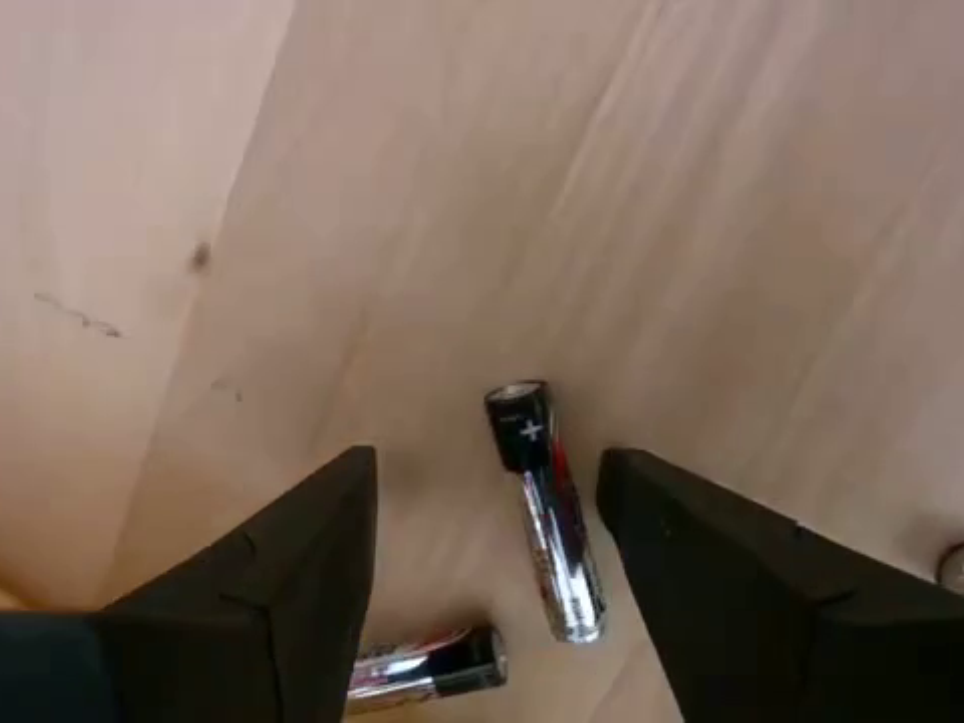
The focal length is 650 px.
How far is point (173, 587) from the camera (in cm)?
6.1
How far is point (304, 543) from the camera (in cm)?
7.1
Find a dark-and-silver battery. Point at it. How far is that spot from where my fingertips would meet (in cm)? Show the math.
Where the fingertips would meet: at (501, 482), depth ≈ 11.0 cm
Dark-and-silver battery: at (519, 402), depth ≈ 9.7 cm
Ahead = object depth − fingertip depth = 9.7 − 11.0 = -1.3 cm
Right of the fingertips ≈ 0.1 cm
Down from the fingertips ≈ -1.4 cm
Straight-line distance = √(ahead² + right² + down²) = √((-1.3)² + 0.1² + (-1.4)²) = 1.9 cm
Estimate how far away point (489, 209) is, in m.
0.096
